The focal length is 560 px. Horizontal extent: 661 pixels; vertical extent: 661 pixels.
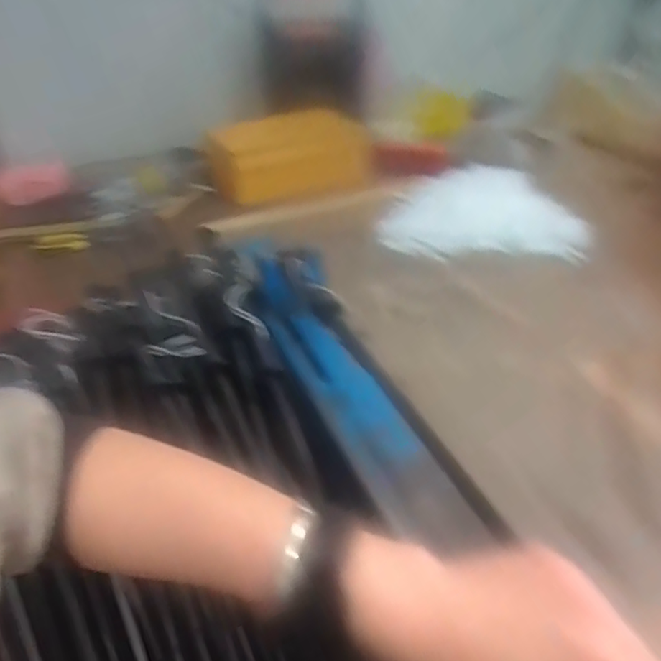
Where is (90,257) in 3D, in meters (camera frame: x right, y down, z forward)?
(-0.451, -0.137, 1.060)

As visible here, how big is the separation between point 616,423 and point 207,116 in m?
0.82

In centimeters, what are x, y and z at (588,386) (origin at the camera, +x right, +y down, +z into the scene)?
(27.0, 5.9, 59.1)

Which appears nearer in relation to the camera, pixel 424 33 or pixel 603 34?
pixel 424 33

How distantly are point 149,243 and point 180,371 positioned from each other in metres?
0.63

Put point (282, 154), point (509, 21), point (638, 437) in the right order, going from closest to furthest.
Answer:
point (638, 437) → point (282, 154) → point (509, 21)

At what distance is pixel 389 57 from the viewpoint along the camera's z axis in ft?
4.53

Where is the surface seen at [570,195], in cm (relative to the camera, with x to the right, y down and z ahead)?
(42.2, -23.8, 98.9)

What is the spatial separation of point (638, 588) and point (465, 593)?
33.0 centimetres

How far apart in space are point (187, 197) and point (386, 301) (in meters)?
0.42

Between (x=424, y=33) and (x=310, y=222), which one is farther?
(x=424, y=33)

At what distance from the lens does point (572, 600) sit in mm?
261

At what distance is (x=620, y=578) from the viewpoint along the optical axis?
1.661ft

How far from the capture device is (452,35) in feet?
4.88

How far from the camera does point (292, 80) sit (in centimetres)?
116.1

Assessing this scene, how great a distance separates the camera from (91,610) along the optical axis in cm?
33.3

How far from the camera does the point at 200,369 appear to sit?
50.6cm

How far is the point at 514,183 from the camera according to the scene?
39.30 inches

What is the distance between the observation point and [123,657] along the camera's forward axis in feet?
1.09

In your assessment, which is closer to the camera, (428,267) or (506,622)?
(506,622)

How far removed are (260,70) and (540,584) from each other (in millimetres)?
1008

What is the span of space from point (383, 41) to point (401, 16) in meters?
0.07

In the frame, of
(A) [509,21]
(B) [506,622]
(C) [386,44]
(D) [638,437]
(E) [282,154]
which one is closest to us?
(B) [506,622]
